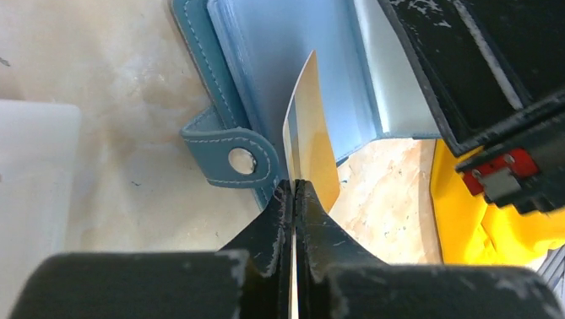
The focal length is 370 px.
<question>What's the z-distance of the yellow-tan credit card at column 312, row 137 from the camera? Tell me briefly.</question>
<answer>154 mm or so.</answer>
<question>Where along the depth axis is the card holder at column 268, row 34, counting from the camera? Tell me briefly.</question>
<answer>147 mm.</answer>
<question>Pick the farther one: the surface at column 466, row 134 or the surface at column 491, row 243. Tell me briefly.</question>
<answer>The surface at column 491, row 243, by depth.</answer>
